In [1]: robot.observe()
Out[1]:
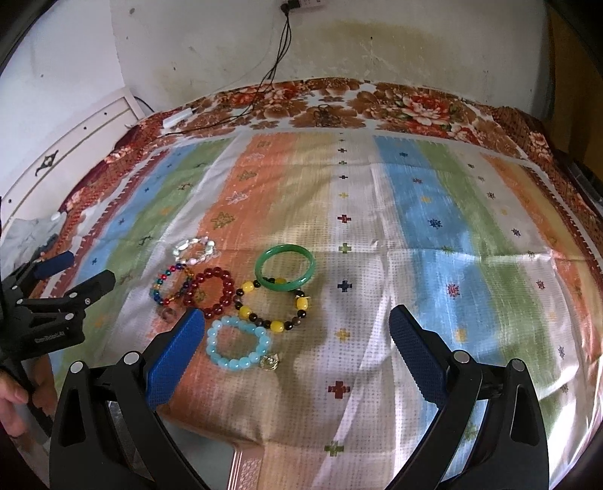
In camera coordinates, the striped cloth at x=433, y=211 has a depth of 33 cm.
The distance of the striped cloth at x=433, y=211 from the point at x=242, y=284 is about 31 cm.
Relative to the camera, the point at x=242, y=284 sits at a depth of 28 cm.
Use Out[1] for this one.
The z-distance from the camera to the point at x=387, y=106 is 64 cm.
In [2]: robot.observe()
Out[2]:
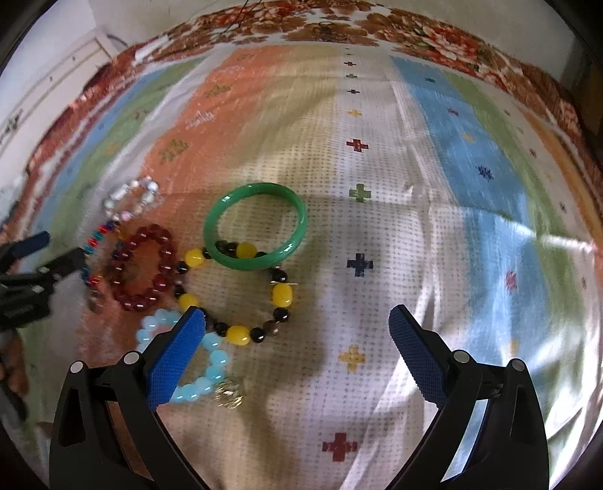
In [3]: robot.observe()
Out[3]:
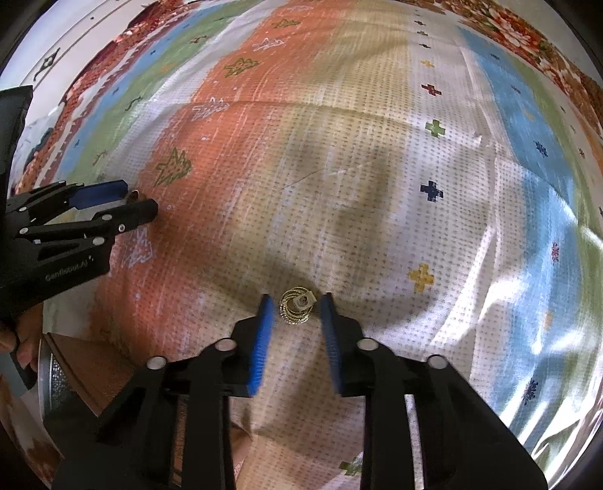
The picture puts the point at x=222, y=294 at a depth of 13 cm.
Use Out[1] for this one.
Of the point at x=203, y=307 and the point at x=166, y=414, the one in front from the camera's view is the point at x=166, y=414.
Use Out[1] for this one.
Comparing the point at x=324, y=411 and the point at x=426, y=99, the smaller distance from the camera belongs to the point at x=324, y=411.
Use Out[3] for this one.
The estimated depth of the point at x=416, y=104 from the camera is 14 cm.
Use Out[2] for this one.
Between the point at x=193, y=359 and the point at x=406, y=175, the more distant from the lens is the point at x=406, y=175.
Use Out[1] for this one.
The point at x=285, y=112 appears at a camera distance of 68 cm.
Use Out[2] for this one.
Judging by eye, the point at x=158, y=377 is 6 cm from the camera.
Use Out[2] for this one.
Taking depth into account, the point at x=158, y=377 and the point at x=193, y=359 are 7 cm apart.
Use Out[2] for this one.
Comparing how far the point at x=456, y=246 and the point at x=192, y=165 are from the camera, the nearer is the point at x=456, y=246.
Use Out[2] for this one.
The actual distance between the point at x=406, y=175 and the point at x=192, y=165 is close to 19 cm.
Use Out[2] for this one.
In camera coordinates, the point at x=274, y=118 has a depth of 22 cm.
